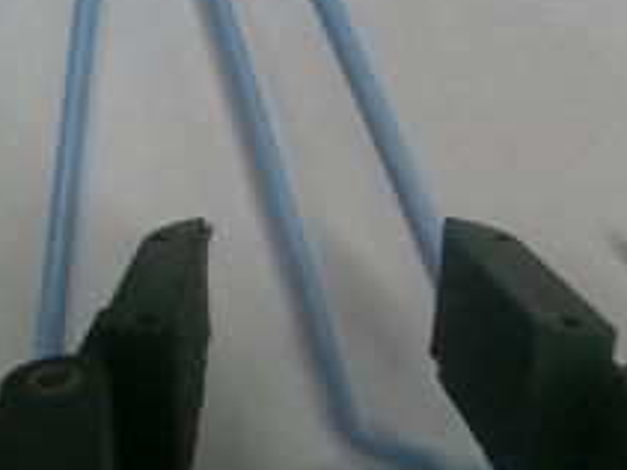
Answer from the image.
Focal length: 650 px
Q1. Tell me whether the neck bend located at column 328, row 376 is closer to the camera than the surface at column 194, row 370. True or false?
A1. False

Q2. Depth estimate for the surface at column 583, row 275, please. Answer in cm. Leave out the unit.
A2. 14.3

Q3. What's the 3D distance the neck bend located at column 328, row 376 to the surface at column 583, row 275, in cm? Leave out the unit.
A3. 5.9

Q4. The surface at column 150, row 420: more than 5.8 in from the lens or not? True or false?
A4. False

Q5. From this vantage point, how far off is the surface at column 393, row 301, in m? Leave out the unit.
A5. 0.138

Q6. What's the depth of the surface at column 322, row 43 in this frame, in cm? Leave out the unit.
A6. 14.8

